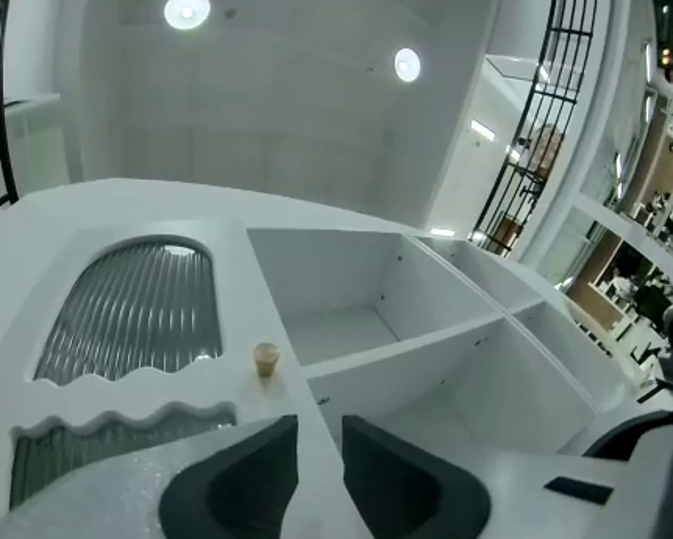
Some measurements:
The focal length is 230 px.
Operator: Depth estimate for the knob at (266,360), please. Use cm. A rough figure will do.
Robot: About 16 centimeters.
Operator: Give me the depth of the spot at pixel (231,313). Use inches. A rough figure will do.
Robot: I'd say 8 inches.
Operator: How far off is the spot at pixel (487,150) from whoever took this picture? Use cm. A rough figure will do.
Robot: Its depth is about 454 centimeters.
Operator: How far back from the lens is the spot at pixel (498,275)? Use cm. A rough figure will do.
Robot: Approximately 64 centimeters.
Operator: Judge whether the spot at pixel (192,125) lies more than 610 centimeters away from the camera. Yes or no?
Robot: No.
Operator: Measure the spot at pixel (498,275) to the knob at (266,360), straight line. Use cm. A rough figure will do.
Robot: My estimate is 72 centimeters.
